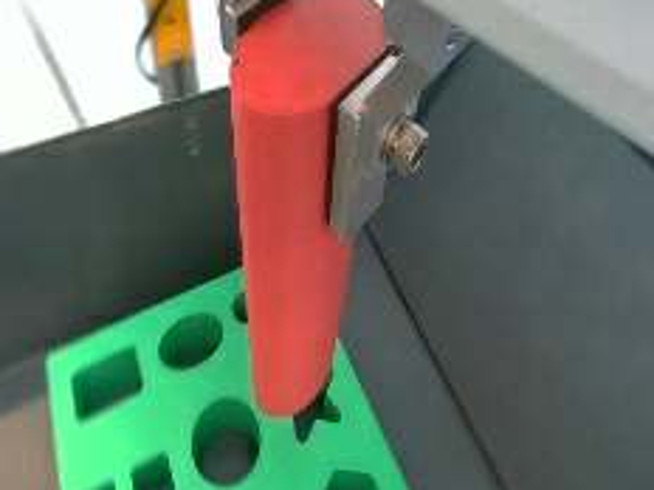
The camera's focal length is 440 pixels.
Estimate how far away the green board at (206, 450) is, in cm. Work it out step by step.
Actual size ≈ 23.9 cm
Opposite edges: (61, 466), (380, 431)
Apparent size = √((380 − 61)² + (466 − 431)²) = 321 px
Depth = focal length × actual size / apparent size = 440 × 23.9 / 321 = 32.8 cm
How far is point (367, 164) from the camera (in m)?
0.12
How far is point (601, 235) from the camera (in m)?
0.34
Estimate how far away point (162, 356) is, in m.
0.38
